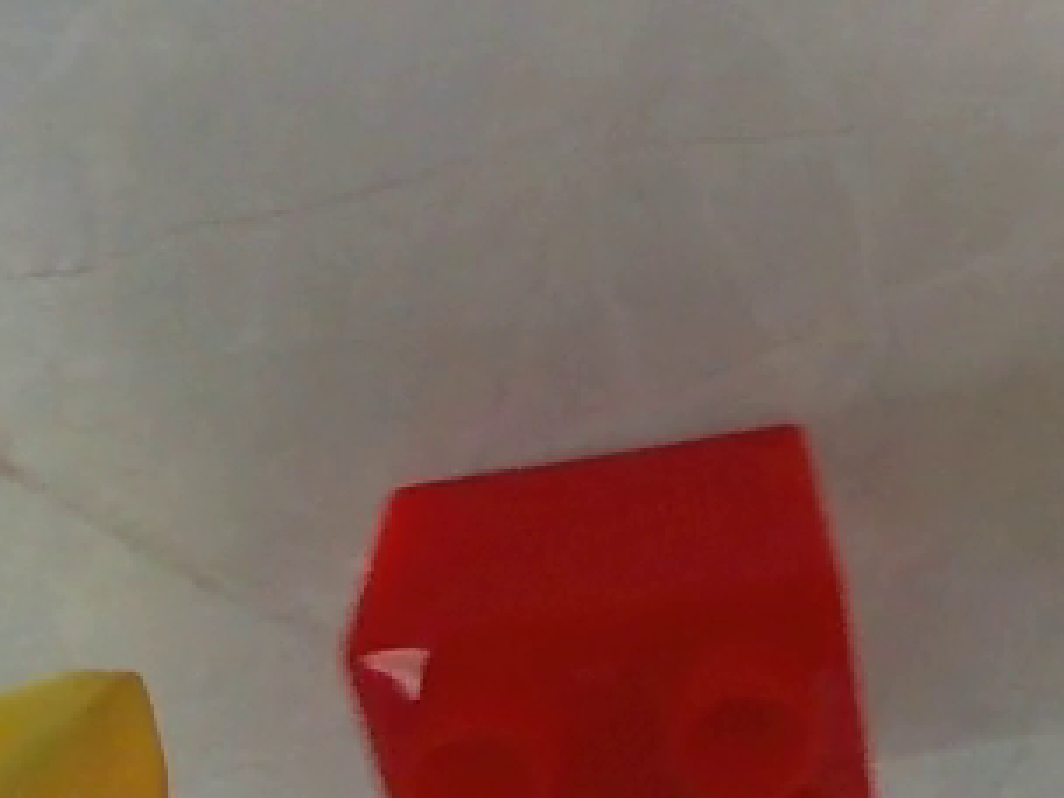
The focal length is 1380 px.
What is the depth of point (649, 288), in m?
0.097
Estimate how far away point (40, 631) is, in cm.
10.7
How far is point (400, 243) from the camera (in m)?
0.096
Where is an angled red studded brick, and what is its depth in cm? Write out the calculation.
Location: (600, 656)
Opposite edges: (384, 779), (854, 702)
Span in the image = √((854 − 384)² + (779 − 702)²) = 476 px
True span ≈ 3.0 cm
Depth = focal length × true span / span in the image = 1380 × 3.0 / 476 = 8.7 cm
